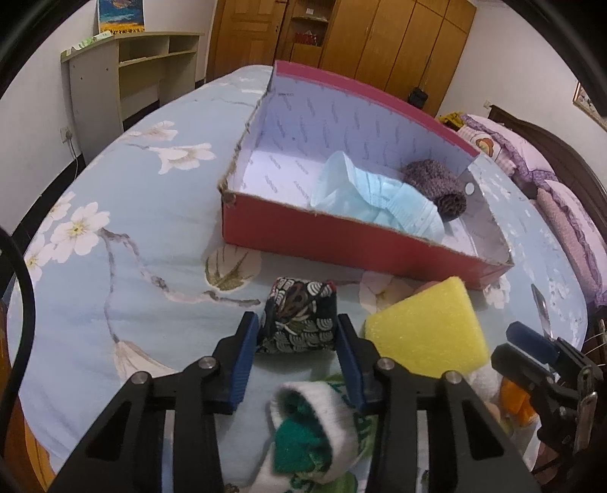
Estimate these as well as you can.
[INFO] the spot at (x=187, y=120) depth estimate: 259 mm.
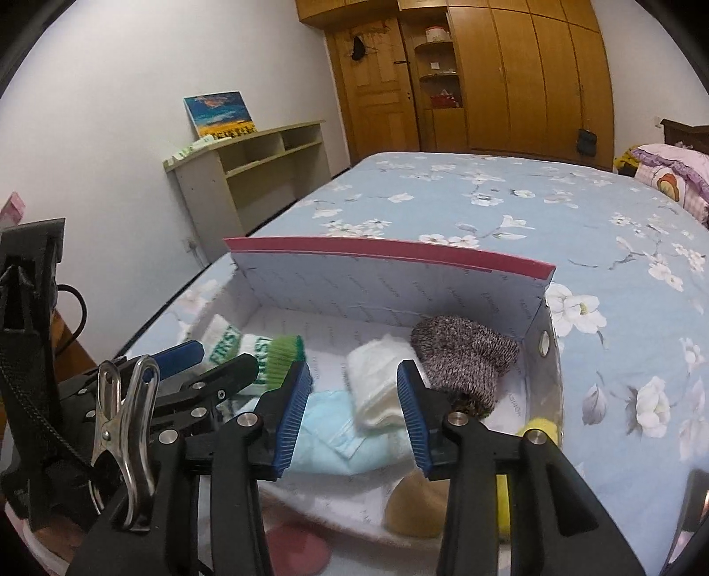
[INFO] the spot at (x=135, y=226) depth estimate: 982 mm.
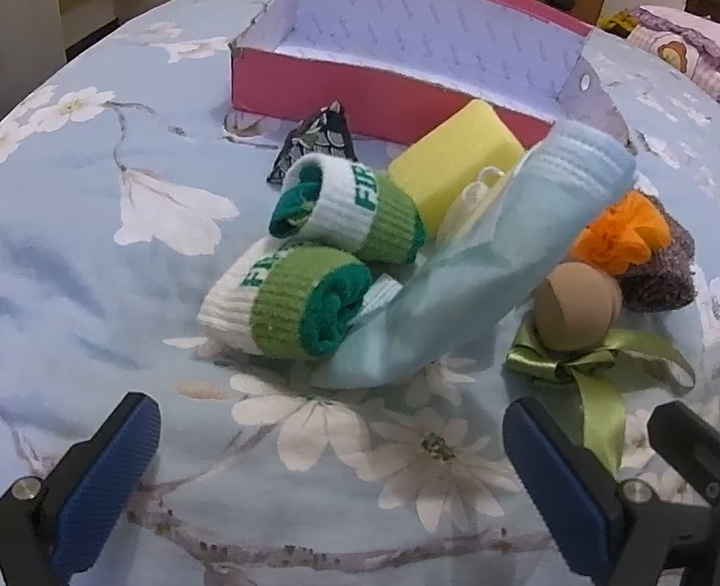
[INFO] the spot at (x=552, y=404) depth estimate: 170 mm.
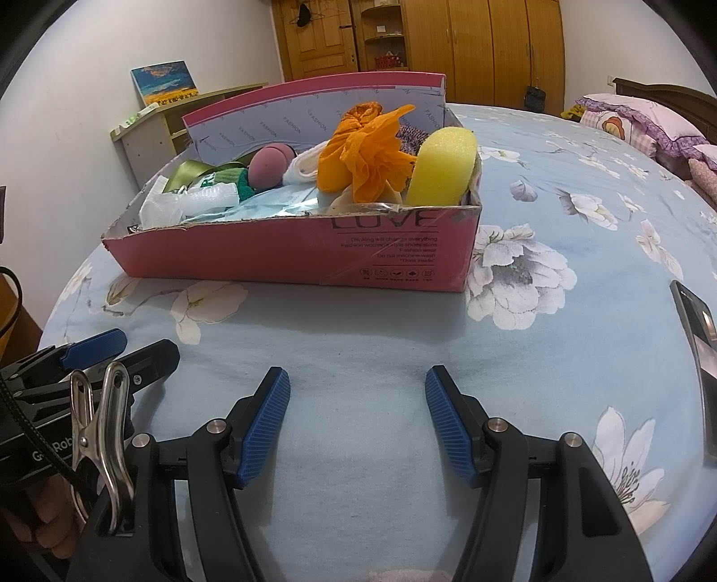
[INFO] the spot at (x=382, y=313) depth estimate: 136 mm.
